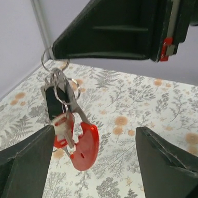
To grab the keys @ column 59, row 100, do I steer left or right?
left
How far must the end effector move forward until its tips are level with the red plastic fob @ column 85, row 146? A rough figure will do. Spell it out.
fourteen millimetres
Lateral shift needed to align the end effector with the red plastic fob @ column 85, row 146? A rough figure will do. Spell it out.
left ten millimetres
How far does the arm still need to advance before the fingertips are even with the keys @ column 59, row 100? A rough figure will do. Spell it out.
thirty-six millimetres
